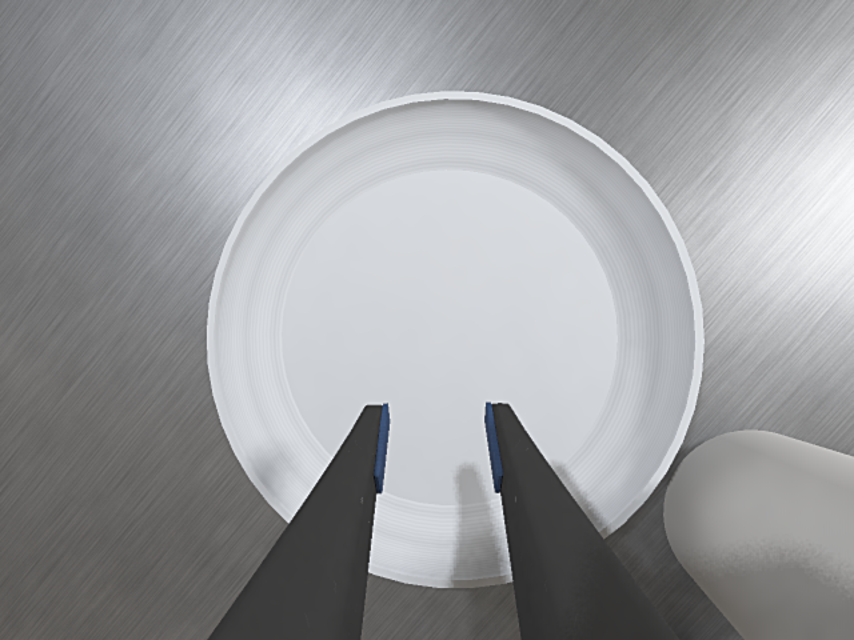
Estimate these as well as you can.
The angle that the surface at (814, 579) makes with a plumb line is 1 degree.
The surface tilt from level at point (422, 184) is 0 degrees.
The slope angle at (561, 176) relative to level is 25 degrees.
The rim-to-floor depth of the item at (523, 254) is 0.014 m.
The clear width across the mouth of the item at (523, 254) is 0.187 m.
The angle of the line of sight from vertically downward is 5 degrees.
